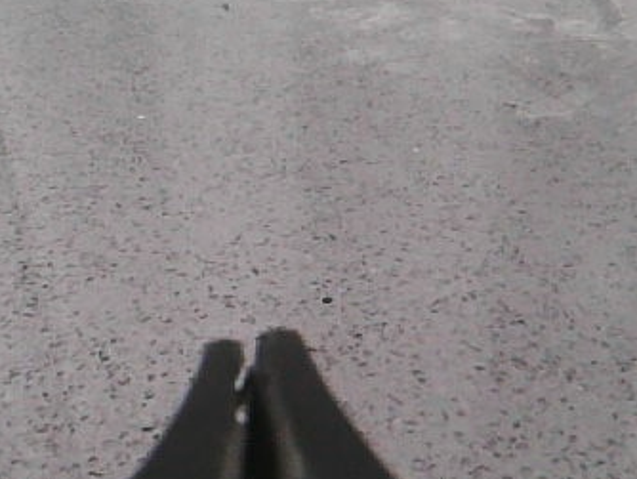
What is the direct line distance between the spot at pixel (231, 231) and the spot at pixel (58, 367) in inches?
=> 3.3 inches
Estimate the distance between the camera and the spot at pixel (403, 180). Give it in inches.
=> 14.0 inches
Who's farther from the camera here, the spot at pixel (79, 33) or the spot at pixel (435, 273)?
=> The spot at pixel (79, 33)
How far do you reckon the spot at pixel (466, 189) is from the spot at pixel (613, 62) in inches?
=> 6.6 inches
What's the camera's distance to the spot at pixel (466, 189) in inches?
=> 13.8 inches
